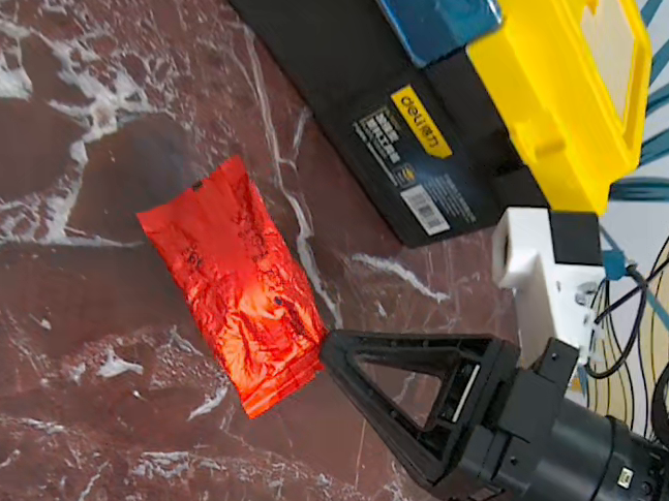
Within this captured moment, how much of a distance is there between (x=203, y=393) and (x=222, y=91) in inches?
7.20

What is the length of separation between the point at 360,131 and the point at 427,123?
0.161ft

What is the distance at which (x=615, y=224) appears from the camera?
0.717 m

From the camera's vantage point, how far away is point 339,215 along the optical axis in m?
0.519

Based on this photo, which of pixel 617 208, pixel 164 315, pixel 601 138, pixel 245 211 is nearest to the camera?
pixel 245 211

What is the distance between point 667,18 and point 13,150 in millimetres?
616

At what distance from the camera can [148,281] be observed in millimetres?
376

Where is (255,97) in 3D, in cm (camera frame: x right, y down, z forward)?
(-5.3, -9.1, 48.1)

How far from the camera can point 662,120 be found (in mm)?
701

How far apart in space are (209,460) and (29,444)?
0.338 ft

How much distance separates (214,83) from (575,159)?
231 mm

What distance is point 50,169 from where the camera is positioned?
349 mm

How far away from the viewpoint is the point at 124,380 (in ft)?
1.142

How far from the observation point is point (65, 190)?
353 mm

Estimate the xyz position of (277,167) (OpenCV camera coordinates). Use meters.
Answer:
(-0.039, -0.049, 0.480)

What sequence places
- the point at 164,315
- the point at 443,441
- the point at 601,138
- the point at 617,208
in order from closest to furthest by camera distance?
the point at 443,441 < the point at 164,315 < the point at 601,138 < the point at 617,208

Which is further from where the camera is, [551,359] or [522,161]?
[522,161]

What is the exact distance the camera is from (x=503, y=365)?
31.0 centimetres

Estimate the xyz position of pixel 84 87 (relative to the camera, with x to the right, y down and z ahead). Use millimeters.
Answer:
(-132, -77, 378)

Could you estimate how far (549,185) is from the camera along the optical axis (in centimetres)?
46.6

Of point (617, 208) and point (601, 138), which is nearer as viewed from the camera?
point (601, 138)

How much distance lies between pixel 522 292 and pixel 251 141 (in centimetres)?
20.6

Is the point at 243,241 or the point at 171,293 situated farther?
the point at 171,293
